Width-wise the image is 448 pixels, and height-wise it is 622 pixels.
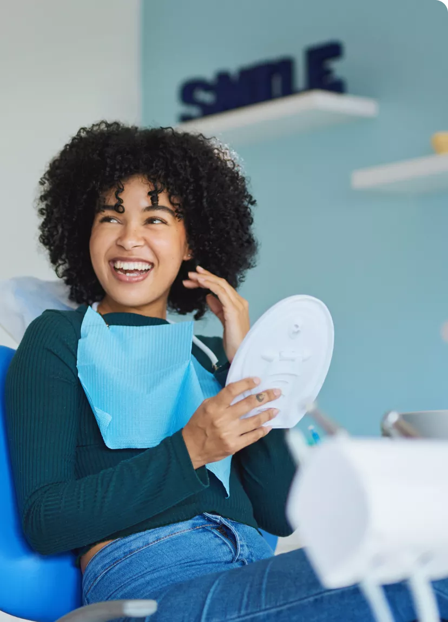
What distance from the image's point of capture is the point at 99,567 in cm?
112

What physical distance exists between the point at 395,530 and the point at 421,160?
2.20 meters

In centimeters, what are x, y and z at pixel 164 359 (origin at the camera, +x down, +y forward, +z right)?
(7, 127, -9)

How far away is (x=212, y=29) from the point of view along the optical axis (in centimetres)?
352

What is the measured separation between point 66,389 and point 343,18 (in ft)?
7.42

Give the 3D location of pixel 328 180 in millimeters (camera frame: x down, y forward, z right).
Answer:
(-477, 3076, 384)

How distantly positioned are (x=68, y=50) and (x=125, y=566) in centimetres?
301

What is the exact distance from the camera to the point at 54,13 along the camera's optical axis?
11.8 ft

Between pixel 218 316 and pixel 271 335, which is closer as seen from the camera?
pixel 271 335

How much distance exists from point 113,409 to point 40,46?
2758 mm

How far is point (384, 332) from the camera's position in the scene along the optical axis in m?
2.89

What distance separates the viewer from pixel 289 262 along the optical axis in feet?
10.5

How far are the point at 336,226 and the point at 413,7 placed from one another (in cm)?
78

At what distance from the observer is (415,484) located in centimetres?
50

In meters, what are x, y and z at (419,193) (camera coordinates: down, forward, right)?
(-0.39, 2.80, 0.65)

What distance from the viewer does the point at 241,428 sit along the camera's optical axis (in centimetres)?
107

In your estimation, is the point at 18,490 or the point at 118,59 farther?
the point at 118,59

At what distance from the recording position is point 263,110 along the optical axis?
2.96m

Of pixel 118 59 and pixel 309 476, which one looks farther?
pixel 118 59

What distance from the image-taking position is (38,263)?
341 cm

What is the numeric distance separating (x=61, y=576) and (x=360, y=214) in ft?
6.74

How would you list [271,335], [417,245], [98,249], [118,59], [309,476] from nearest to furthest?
[309,476] → [271,335] → [98,249] → [417,245] → [118,59]

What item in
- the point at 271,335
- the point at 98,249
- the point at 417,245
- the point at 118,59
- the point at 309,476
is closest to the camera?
the point at 309,476
